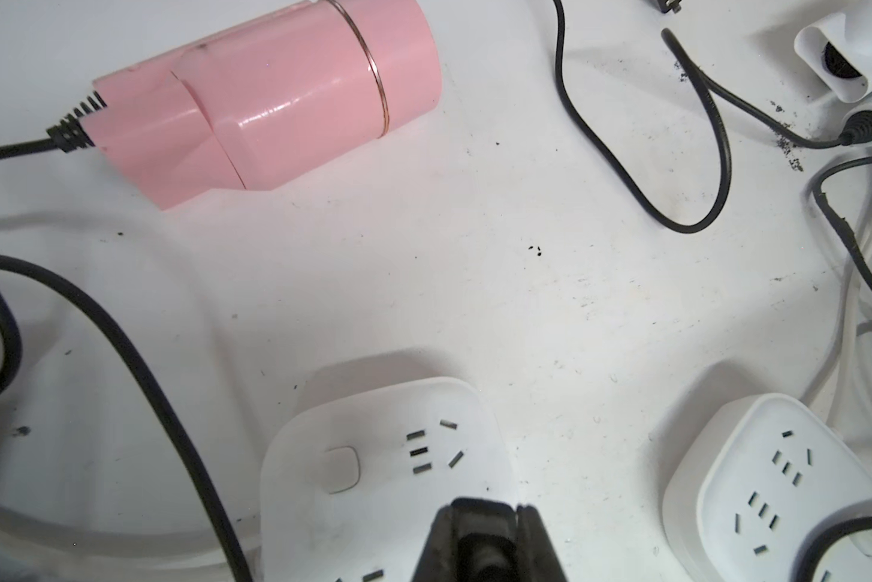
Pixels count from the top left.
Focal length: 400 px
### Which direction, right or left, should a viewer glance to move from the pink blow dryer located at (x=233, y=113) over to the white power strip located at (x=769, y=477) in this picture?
Right.

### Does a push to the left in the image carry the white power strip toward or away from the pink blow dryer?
Toward.

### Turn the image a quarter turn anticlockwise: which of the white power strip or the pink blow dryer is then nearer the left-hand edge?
The pink blow dryer.

